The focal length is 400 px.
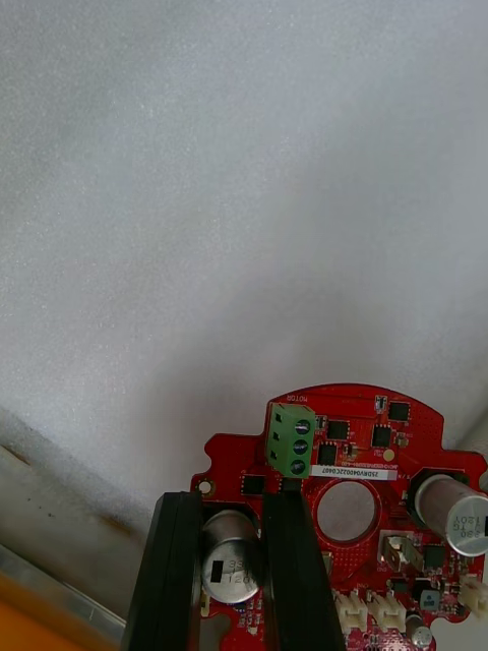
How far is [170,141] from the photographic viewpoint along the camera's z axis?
0.128 metres

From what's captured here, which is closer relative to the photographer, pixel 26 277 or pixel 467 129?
pixel 26 277

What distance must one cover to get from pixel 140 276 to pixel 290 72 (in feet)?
0.276

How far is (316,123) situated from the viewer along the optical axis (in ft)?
0.447

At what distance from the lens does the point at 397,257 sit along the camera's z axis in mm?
149

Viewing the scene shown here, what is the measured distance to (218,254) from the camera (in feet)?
0.446

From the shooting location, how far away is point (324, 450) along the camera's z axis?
119mm

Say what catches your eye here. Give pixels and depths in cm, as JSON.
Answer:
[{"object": "round red circuit board", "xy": [349, 476], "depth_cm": 12.0}]

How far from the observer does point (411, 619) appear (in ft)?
0.401

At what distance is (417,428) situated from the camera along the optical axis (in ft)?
0.399

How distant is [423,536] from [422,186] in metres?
0.119

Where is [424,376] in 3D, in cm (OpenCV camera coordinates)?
(7.5, 2.4, 15.8)

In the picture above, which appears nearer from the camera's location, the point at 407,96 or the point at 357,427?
the point at 357,427

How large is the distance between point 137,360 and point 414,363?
0.105 metres

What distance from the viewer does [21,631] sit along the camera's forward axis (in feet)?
0.378

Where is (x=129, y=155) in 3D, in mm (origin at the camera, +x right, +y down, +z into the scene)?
(-33, -51, 126)
